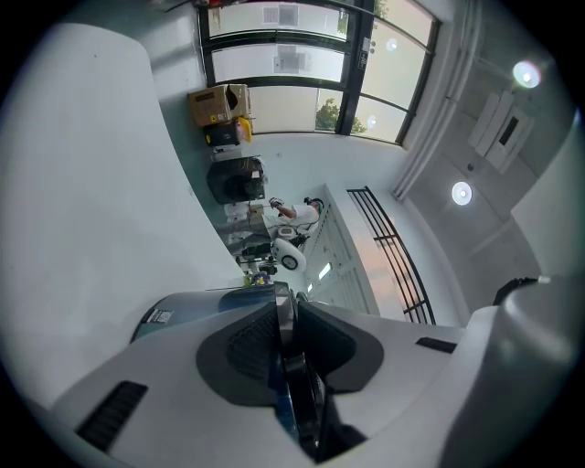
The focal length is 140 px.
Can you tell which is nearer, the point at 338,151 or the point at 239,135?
the point at 239,135

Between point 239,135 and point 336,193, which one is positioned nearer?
point 239,135

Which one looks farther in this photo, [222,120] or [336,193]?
[336,193]

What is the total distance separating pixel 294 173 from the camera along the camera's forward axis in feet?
9.999

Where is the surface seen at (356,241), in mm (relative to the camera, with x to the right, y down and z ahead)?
(1279, 138, 2469)

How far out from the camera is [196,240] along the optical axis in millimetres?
333

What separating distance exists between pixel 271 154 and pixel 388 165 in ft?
10.282

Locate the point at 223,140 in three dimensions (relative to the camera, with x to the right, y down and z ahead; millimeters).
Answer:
(-1073, -1531, 1852)

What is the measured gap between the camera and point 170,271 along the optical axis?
0.702 feet

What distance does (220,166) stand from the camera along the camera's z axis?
6.521ft

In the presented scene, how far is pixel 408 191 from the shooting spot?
3.393 m

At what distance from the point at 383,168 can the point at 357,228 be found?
6.966ft

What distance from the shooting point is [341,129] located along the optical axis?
2.462 metres

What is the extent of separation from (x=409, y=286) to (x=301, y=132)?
3874 millimetres

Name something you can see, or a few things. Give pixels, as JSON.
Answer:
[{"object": "thin dark side handle", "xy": [285, 314]}, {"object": "small white label", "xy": [161, 316]}]

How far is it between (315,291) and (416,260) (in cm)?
438.4

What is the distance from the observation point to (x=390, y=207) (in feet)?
11.254

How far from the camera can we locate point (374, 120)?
2.321m
